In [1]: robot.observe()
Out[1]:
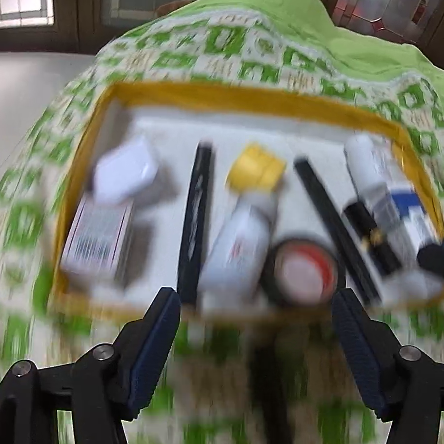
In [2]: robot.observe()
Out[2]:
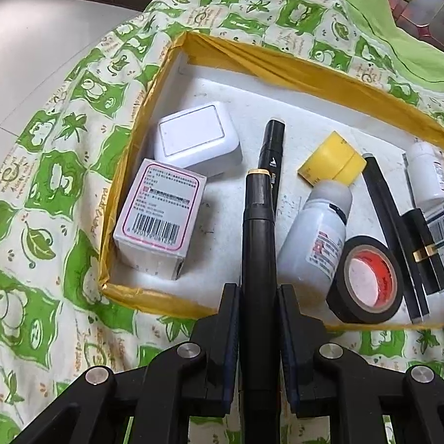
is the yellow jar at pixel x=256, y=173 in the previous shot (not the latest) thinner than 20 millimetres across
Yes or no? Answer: No
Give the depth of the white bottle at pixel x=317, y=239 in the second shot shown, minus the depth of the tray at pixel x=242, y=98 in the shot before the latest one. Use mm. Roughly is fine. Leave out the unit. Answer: -94
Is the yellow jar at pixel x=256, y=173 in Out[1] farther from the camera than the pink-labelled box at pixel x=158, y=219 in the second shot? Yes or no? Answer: Yes
